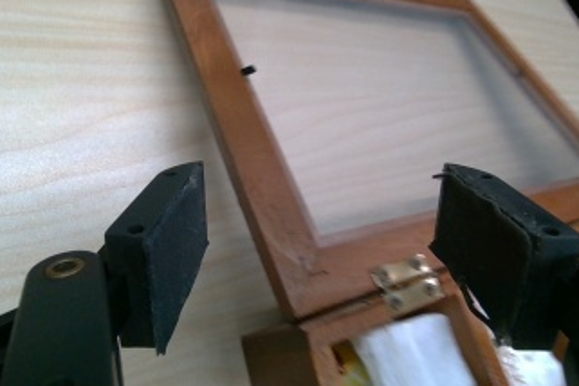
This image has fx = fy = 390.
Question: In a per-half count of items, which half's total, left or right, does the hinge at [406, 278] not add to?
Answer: left

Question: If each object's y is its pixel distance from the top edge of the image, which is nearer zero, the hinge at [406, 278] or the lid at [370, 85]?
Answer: the lid

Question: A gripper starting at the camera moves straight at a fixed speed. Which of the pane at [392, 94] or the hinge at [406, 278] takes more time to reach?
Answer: the pane

